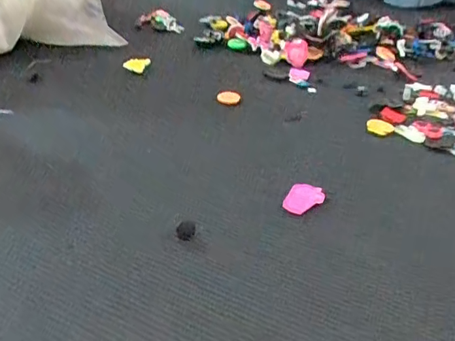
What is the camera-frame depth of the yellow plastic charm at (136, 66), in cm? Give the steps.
Edges: (122, 64), (150, 64)
True span across the view ≈ 3.0 cm
Span in pixels = 150 - 122 = 28 px
Focal length ≈ 470 px
Depth = focal length × true span / span in pixels = 470 × 3.0 / 28 = 50.4 cm
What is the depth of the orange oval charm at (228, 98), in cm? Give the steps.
Edges: (216, 96), (241, 99)
True span across the view ≈ 2.4 cm
Span in pixels = √((241 - 216)² + (99 - 96)²) = 25 px
Depth = focal length × true span / span in pixels = 470 × 2.4 / 25 = 45.1 cm
